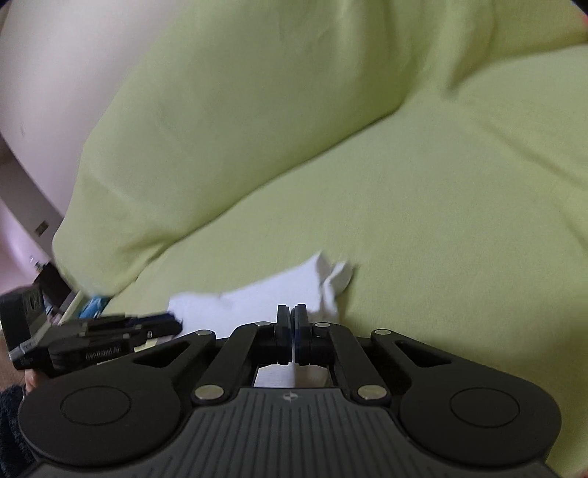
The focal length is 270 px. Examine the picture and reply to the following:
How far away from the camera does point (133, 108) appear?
453 mm

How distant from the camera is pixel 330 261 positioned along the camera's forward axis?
30.0cm

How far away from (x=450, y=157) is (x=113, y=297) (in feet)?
4.150

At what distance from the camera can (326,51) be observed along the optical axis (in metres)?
0.354

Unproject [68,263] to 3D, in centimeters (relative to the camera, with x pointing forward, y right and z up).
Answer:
(96.7, -102.9, -7.1)

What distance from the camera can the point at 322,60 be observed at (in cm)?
36.6

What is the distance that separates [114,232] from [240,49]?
0.657 meters

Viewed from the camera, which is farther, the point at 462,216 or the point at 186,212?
the point at 186,212

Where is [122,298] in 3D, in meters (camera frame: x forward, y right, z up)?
(0.871, -0.625, -0.186)

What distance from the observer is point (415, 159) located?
1.088 ft

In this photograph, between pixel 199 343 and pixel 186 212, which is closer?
pixel 199 343

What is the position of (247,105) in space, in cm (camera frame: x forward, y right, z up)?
(43.4, -7.5, 25.1)

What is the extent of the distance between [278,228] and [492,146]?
1.113 ft

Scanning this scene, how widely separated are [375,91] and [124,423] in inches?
19.50

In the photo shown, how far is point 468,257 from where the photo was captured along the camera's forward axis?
0.190 m

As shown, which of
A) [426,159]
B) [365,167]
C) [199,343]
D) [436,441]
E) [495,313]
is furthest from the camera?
[365,167]

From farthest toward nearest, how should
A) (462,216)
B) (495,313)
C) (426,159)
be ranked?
(426,159) → (462,216) → (495,313)

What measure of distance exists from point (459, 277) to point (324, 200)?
0.261 metres

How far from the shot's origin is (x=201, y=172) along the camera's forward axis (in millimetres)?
539

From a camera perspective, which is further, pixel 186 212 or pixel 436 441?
pixel 186 212

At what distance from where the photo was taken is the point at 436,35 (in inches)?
11.44

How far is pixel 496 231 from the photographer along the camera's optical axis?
0.608ft

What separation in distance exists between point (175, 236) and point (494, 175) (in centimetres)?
70.5
